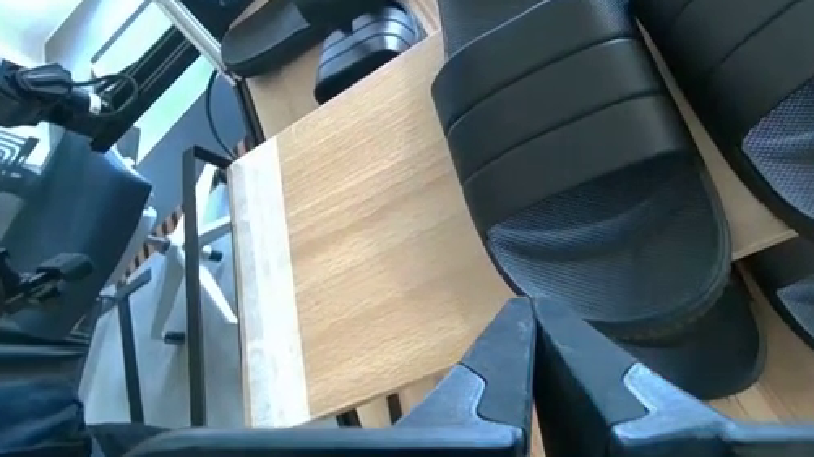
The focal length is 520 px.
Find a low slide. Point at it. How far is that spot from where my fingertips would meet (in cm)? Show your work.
Where the fingertips would meet: at (534, 316), depth ≈ 10.9 cm
Low slide: at (592, 200), depth ≈ 22.6 cm
Ahead = object depth - fingertip depth = 22.6 - 10.9 = 11.7 cm
Right of the fingertips ≈ 3.6 cm
Down from the fingertips ≈ -3.1 cm
Distance = sqrt(ahead^2 + right^2 + down^2) = sqrt(11.7^2 + 3.6^2 + (-3.1)^2) = 12.6 cm
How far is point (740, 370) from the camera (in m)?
0.307
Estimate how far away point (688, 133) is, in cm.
20.5
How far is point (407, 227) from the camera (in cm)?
29.0
